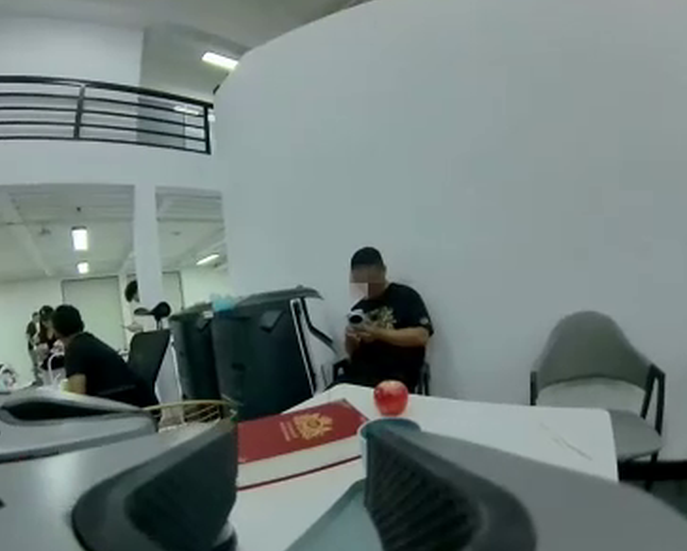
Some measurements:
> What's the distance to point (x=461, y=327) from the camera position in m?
1.39 metres
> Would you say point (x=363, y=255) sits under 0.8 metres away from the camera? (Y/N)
N
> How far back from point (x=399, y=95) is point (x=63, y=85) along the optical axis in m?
0.38 metres
